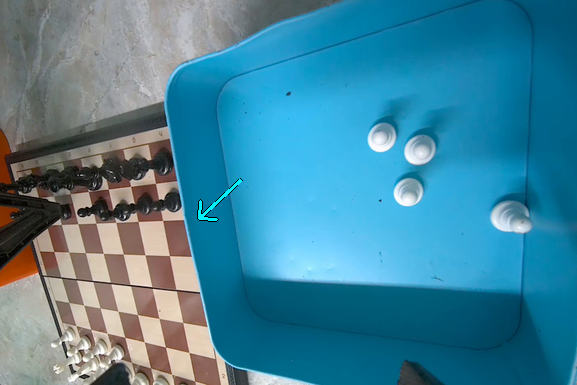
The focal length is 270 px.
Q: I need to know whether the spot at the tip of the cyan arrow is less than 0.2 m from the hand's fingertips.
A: yes
